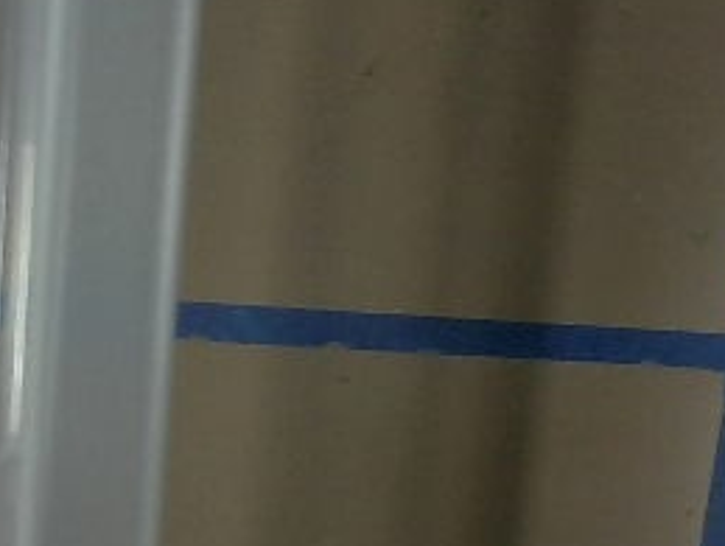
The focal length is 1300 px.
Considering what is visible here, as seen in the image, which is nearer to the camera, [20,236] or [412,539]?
[20,236]

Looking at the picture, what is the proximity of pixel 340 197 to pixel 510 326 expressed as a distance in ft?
0.190

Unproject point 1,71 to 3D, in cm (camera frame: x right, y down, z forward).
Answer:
(-8.5, -4.8, 30.2)

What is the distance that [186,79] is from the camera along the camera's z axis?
12.31 inches

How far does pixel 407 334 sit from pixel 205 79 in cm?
8.4

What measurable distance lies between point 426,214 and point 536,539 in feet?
0.314

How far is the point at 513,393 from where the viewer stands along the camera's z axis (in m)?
0.349

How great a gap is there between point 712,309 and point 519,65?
8.6cm

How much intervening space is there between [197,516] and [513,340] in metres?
0.094

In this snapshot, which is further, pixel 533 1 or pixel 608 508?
pixel 608 508

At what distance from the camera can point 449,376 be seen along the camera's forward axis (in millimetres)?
344

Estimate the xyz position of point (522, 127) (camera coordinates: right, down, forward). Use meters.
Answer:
(0.041, -0.037, 0.335)

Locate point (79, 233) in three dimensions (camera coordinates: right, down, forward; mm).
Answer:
(-69, -10, 314)

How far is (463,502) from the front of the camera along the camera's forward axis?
352mm

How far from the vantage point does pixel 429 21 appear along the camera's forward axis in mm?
324

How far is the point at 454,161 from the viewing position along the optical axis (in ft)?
1.092

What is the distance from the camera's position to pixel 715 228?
35.3 cm

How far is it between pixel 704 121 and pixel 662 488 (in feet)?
0.330

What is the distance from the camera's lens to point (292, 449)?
33.8 cm

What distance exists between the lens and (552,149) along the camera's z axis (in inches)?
13.32
